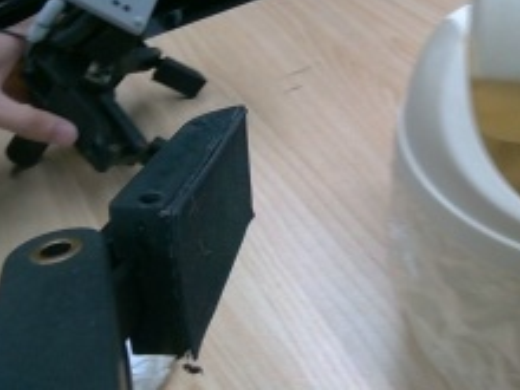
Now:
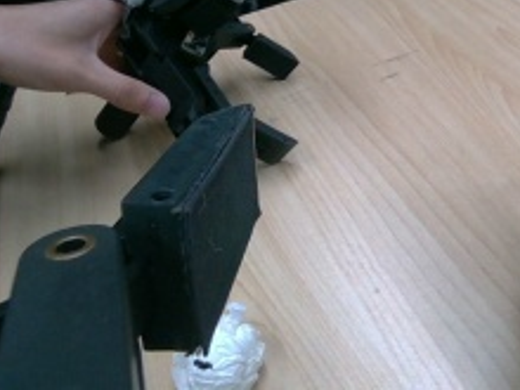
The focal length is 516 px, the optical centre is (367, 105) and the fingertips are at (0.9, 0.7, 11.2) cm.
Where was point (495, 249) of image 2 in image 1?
[381, 239]
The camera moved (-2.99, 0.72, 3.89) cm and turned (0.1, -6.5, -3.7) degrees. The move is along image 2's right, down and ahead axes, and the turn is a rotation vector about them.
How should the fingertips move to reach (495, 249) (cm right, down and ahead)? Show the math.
Same point in image 1: (381, 239)
Lens distortion: small
Without the rotation = (381, 239) rotated by (-0.1, 6.5, 3.7) degrees = (431, 244)
Shift in x = 431 - 495 = -64 px
Pixels from centre = 431 - 367 = 64 px
Depth = (focal length · move right - pixels from centre · move ahead) / shift = (516 · (-2.99) - 64 · 3.89) / (-64) = (-1542.84 - 248.96) / (-64) = -1791.8 / (-64) = 28.0 cm
Right of the camera = (x - centre x) · depth / focal length = (495 - 367) · 28.0 / 516 = 6.9 cm
Down from the camera = (y - centre y) · depth / focal length = (249 - 105) · 28.0 / 516 = 7.8 cm
Offset = (right, down, depth) - fingertips = (6.9, 7.8, 28.0) - (0.9, 0.7, 11.2) = (6.0, 7.1, 16.8) cm
Between the fingers? no
